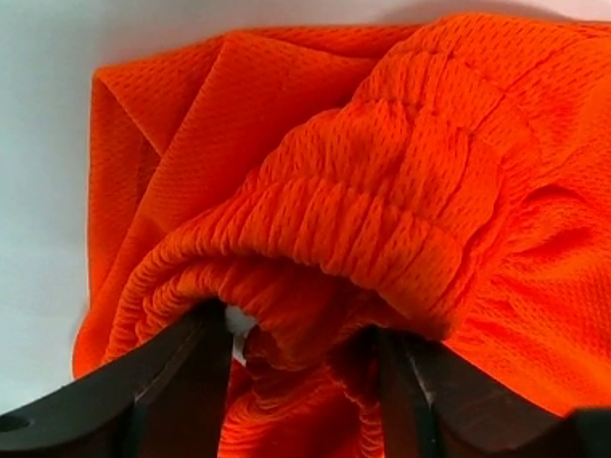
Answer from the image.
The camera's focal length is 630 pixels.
Question: Depth ordering question: the surface at (539, 413) in front of the surface at (314, 164) relative to the camera?
Answer: Yes.

Question: Would you say the surface at (433, 134) or the surface at (272, 399) is farther from the camera?
Answer: The surface at (272, 399).

Question: Using depth, how far is the gathered elastic waistband at (369, 200) from the surface at (272, 399)?
Answer: 5.8 cm.

